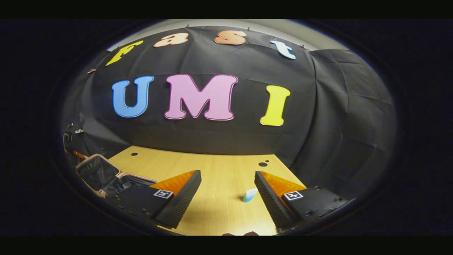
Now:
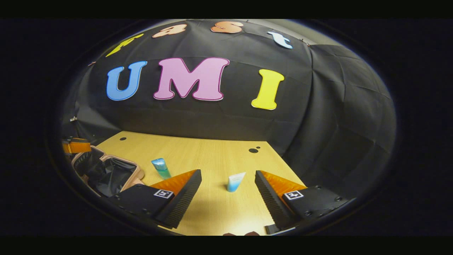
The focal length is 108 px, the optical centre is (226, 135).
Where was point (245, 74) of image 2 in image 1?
[253, 91]
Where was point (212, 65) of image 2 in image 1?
[221, 84]
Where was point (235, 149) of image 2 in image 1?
[245, 164]
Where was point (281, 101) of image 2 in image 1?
[287, 116]
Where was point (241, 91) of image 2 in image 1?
[250, 109]
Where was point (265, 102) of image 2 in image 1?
[273, 119]
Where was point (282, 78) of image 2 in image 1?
[288, 93]
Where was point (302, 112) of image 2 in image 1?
[307, 124]
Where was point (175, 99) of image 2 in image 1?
[187, 119]
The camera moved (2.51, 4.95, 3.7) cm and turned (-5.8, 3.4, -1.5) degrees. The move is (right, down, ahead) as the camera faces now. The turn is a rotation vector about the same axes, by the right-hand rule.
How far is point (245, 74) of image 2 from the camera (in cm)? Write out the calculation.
Match in image 1: (253, 91)
Lens distortion: too large to triangulate
Depth by eye ≈ 46.1 cm
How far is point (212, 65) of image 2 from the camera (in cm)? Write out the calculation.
Match in image 1: (221, 84)
Lens distortion: too large to triangulate
Depth by eye ≈ 40.9 cm
